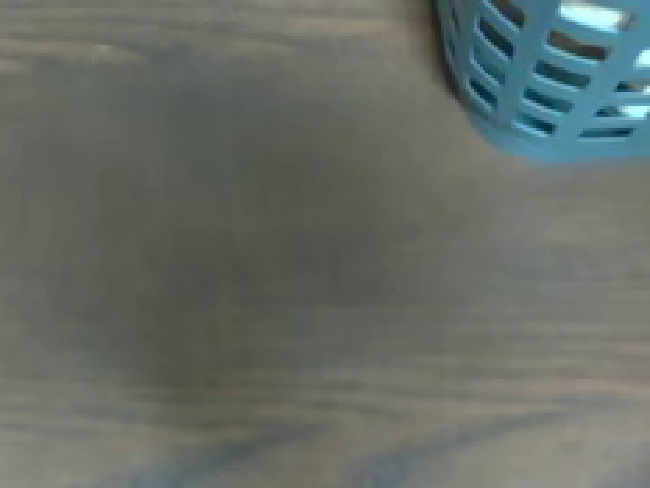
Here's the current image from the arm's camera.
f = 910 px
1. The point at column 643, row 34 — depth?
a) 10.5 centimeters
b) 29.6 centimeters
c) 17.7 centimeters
b) 29.6 centimeters
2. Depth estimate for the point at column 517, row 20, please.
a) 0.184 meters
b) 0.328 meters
b) 0.328 meters
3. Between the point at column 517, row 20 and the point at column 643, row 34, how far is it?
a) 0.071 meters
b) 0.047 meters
b) 0.047 meters
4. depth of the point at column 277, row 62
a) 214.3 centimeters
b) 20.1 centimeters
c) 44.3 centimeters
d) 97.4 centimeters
c) 44.3 centimeters
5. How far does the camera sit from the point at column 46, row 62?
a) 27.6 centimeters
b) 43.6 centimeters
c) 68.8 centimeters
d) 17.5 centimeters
b) 43.6 centimeters
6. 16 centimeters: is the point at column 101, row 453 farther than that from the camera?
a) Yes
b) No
a) Yes
